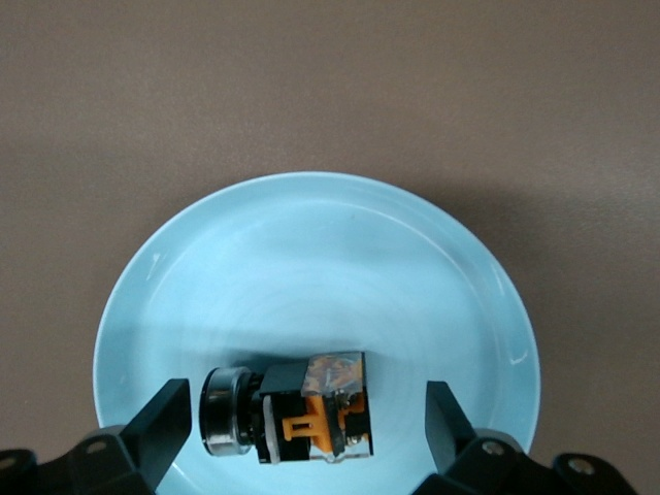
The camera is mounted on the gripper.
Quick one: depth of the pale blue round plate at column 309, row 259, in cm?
Close to 17.2 centimeters.
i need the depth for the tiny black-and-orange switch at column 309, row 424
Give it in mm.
Estimated at 152 millimeters.
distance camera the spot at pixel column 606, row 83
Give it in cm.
16.2 centimeters, roughly.
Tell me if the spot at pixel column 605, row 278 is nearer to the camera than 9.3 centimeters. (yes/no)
No
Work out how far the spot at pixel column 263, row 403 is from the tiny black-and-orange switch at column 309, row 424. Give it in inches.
roughly 0.8 inches
